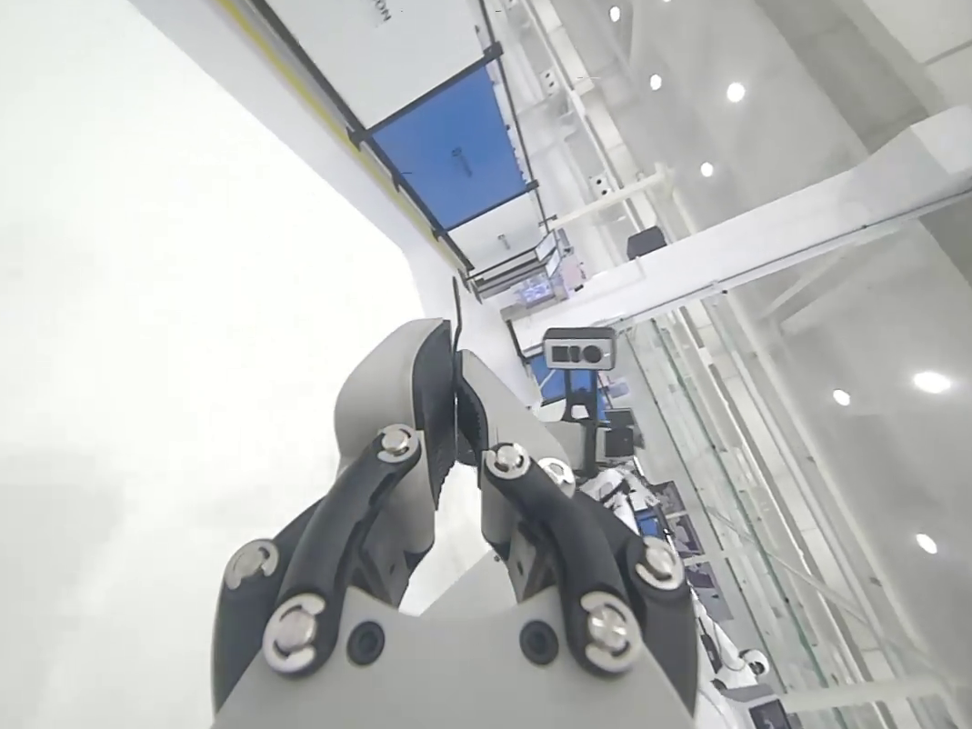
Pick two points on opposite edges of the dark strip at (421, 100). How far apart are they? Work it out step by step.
Real size: about 83.3 cm
Edges: (374, 133), (501, 46)
Size in pixels = sqrt((501 - 374)^2 + (133 - 46)^2) = 154 px
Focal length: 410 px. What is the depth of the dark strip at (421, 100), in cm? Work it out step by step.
Distance from the camera = focal length * real size / size in pixels = 410 * 83.3 / 154 = 221.8 cm
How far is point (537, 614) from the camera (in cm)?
6.3
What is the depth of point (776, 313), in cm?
450.7
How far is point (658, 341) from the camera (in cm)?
529.3
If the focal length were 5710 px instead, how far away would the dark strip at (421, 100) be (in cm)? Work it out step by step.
Distance from the camera = focal length * real size / size in pixels = 5710 * 83.3 / 154 = 3088.6 cm
